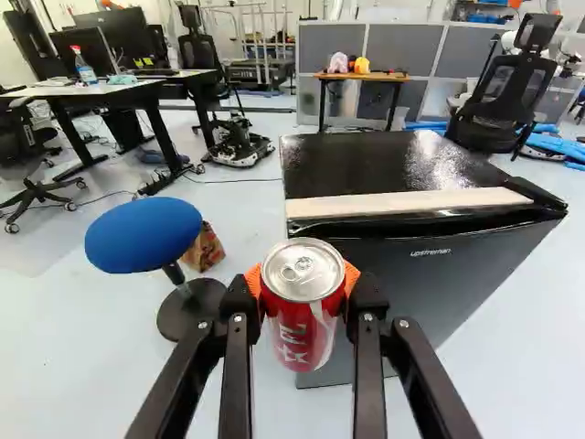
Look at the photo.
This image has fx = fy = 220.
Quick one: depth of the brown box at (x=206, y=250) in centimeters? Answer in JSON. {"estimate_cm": 116.3}
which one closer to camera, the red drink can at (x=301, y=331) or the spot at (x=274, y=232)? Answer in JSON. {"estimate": "red drink can at (x=301, y=331)"}
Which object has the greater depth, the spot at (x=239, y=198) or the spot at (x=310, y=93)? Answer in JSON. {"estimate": "spot at (x=310, y=93)"}
